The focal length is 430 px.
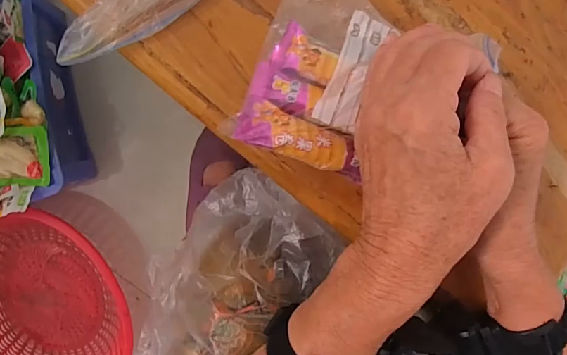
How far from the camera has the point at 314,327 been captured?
211 millimetres

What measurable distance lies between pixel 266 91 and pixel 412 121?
99mm

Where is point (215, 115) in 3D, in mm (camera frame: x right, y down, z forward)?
(-42, -38, 265)

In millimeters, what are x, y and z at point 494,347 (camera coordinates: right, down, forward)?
(144, 120, 260)

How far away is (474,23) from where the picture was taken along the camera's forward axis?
0.919ft

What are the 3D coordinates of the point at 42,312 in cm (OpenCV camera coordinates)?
(-46.3, 24.5, 69.5)

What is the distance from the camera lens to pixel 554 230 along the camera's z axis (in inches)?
12.18

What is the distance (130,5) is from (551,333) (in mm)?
332

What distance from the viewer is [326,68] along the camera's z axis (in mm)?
249

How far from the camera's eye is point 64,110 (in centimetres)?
64.8

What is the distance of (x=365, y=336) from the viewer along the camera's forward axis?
0.658ft

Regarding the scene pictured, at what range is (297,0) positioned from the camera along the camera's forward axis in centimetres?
25.7

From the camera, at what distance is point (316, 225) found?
0.296 metres

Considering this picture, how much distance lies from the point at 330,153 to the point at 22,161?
18.10 inches

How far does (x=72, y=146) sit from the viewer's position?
656 mm
